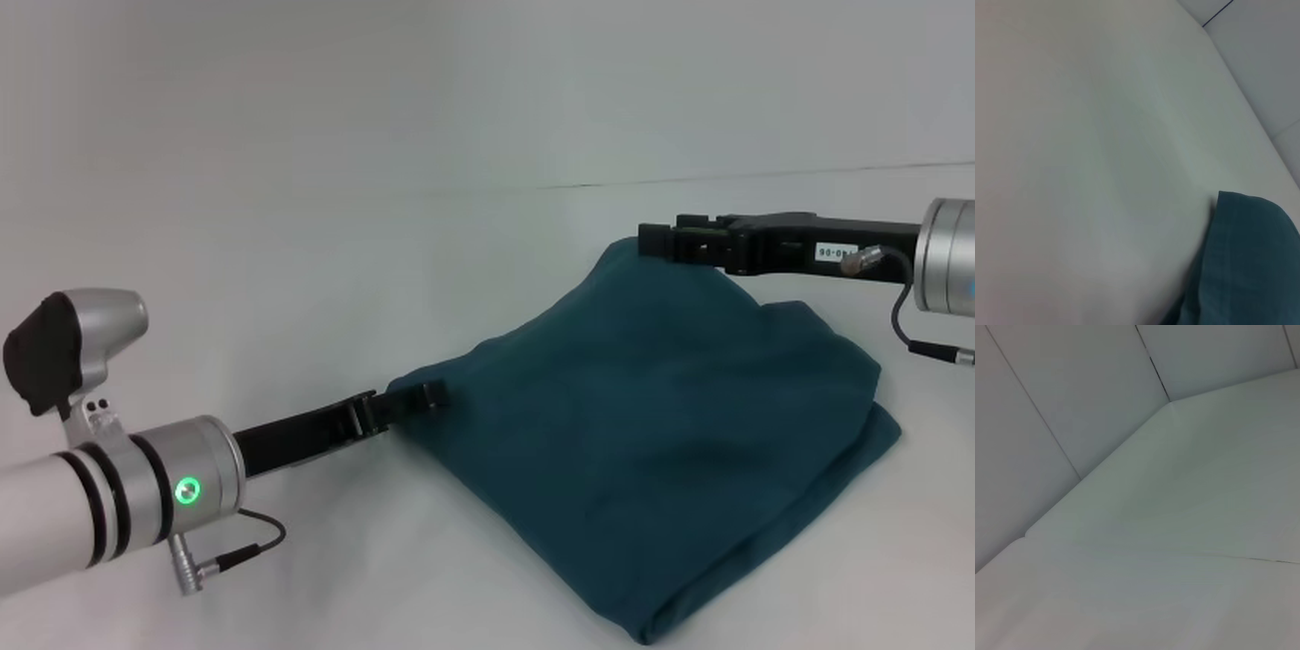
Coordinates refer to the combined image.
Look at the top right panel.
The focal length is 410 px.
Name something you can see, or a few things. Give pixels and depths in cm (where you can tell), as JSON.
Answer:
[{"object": "shirt", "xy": [1252, 265]}, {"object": "bench", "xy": [1050, 170], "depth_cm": 23.9}]

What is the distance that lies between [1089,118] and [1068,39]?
100 millimetres

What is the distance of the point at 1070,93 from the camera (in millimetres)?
316

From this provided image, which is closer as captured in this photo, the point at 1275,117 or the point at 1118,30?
the point at 1118,30

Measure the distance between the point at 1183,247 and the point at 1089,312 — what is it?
127 mm

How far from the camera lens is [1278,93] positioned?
37.68 inches

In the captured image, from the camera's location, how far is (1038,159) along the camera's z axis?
23.6cm

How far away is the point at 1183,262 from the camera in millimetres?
297

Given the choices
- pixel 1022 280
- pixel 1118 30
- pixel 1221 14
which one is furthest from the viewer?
pixel 1221 14

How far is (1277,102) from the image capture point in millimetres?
951

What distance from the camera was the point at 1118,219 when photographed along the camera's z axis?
0.264 metres

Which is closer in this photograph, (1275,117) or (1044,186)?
(1044,186)

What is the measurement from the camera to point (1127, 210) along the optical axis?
0.278 meters

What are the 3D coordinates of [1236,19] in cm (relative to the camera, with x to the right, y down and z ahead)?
(25.4, -36.8, 107.9)

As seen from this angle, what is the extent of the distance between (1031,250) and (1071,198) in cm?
5.3

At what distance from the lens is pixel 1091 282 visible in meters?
0.211

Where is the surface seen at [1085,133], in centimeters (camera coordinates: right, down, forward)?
(-3.8, -2.1, 29.6)

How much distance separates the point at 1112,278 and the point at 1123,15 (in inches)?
17.08
